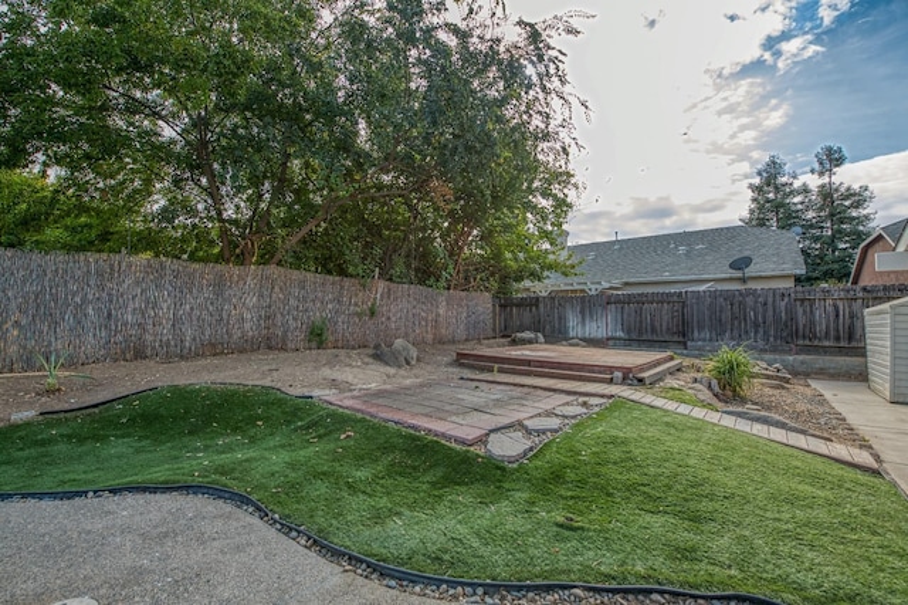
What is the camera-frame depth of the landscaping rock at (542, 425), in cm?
349.9
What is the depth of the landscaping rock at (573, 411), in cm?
400.4
